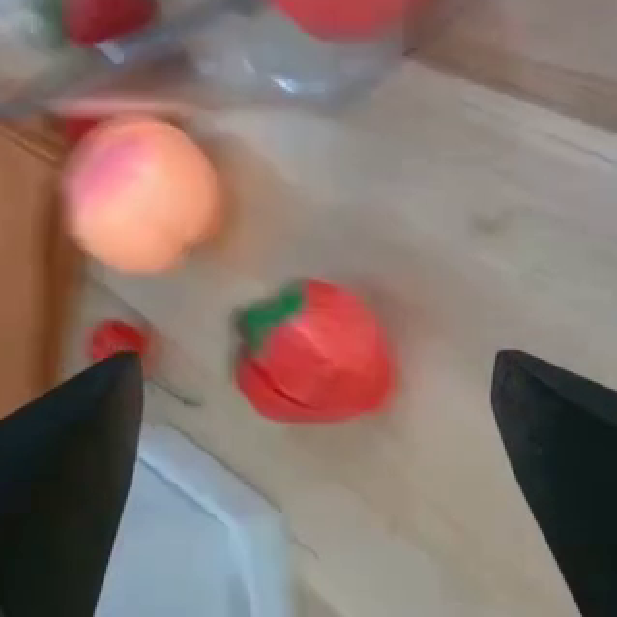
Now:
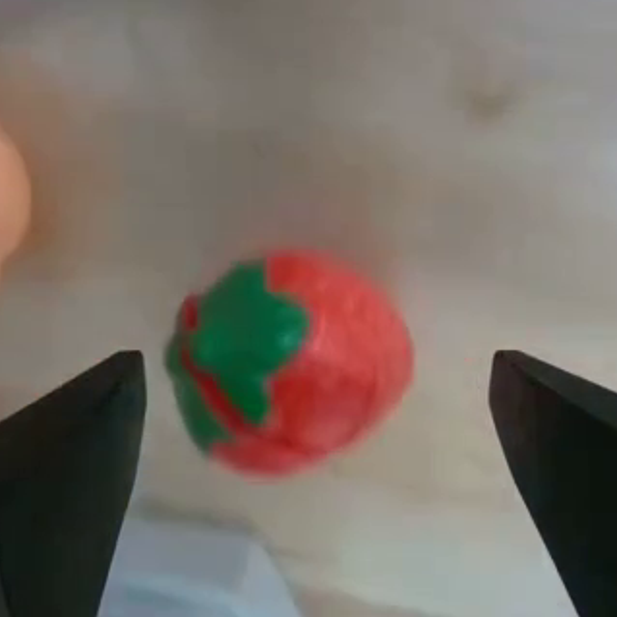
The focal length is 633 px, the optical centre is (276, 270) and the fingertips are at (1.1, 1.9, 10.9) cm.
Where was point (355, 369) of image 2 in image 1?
[338, 354]
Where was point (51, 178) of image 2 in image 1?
[236, 213]
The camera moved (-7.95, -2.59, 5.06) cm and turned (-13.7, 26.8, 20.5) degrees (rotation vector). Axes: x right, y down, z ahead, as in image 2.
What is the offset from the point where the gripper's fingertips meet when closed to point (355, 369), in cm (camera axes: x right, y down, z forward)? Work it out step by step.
Same point in image 1: (338, 354)
Lens distortion: small
Without the rotation = (338, 354) rotated by (13.7, -26.8, -20.5) degrees = (35, 230)
Shift in x = 35 - 355 = -320 px
Pixels from centre = 35 - 276 = -241 px
Depth = (focal length * move right - pixels from centre * move ahead) / shift = (633 * (-7.95) - (-241) * 5.06) / (-320) = (-5032.35 - (-1219.46)) / (-320) = -3812.89 / (-320) = 11.9 cm
Right of the camera = (x - centre x) * depth / focal length = (355 - 276) * 11.9 / 633 = 1.5 cm
Down from the camera = (y - centre y) * depth / focal length = (369 - 270) * 11.9 / 633 = 1.9 cm
From the fingertips = (right, down, depth) - fingertips = (1.5, 1.9, 11.9) - (1.1, 1.9, 10.9) = (0.4, 0.0, 1.0) cm
Would the fingertips close on that exact spot? maybe
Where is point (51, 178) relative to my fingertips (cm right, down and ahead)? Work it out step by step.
Same point in image 1: (236, 213)
Lens distortion: small
Without the rotation = (236, 213) rotated by (13.7, -26.8, -20.5) degrees = (-156, 115)
Shift in x = -156 - 51 = -207 px
Pixels from centre = -156 - 276 = -432 px
Depth = (focal length * move right - pixels from centre * move ahead) / shift = (633 * (-7.95) - (-432) * 5.06) / (-207) = (-5032.35 - (-2185.92)) / (-207) = -2846.43 / (-207) = 13.8 cm
Right of the camera = (x - centre x) * depth / focal length = (51 - 276) * 13.8 / 633 = -4.9 cm
Down from the camera = (y - centre y) * depth / focal length = (178 - 270) * 13.8 / 633 = -2.0 cm
From the fingertips = (right, down, depth) - fingertips = (-4.9, -2.0, 13.8) - (1.1, 1.9, 10.9) = (-6.0, -3.9, 2.9) cm
Would the fingertips close on that exact spot? no
